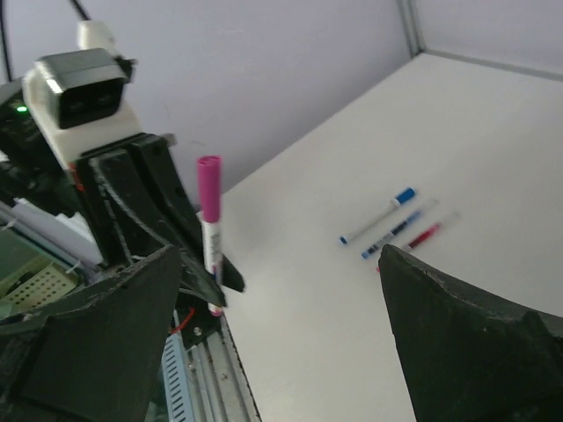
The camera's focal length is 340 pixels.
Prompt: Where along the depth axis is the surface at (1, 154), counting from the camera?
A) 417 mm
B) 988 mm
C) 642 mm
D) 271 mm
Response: D)

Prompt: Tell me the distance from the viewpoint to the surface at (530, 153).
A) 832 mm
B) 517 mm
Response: B)

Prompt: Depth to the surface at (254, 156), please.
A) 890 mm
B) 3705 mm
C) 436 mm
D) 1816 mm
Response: A)

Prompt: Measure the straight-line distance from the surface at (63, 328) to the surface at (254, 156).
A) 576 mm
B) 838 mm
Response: B)

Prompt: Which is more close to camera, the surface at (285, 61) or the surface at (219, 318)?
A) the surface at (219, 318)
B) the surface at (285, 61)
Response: A)

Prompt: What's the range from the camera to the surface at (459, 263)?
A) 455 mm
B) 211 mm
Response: A)

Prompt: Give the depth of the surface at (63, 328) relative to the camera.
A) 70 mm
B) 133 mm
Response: A)

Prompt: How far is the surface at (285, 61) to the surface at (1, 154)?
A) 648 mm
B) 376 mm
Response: A)

